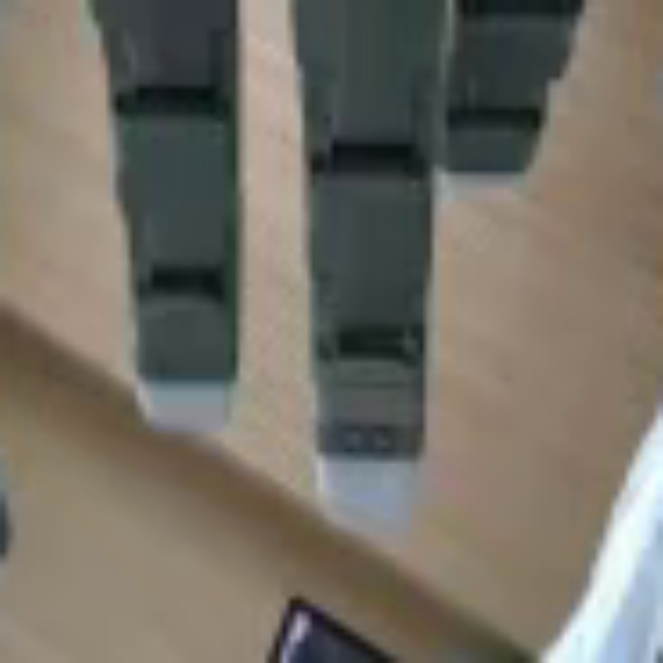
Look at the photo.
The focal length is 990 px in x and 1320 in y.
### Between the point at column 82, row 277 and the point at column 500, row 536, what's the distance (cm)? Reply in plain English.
Measured point to point, the point at column 82, row 277 and the point at column 500, row 536 are 120 centimeters apart.

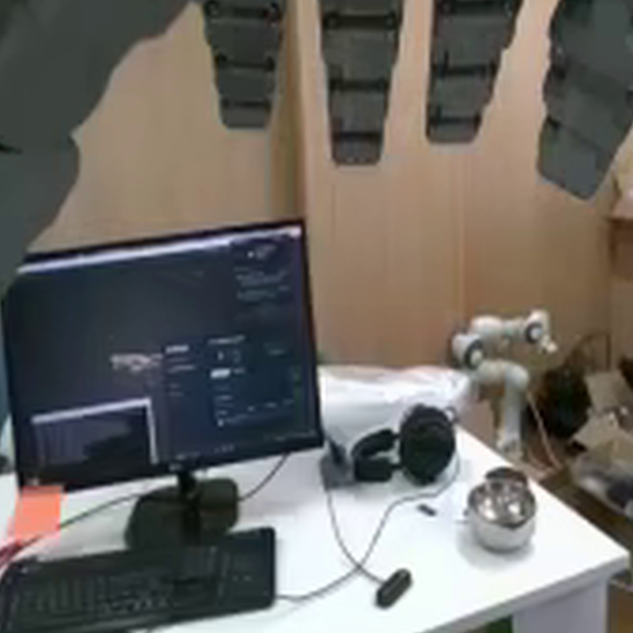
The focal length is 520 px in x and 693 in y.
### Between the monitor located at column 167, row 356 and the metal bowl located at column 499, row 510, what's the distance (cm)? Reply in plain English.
Measured point to point, the monitor located at column 167, row 356 and the metal bowl located at column 499, row 510 are 60 centimeters apart.

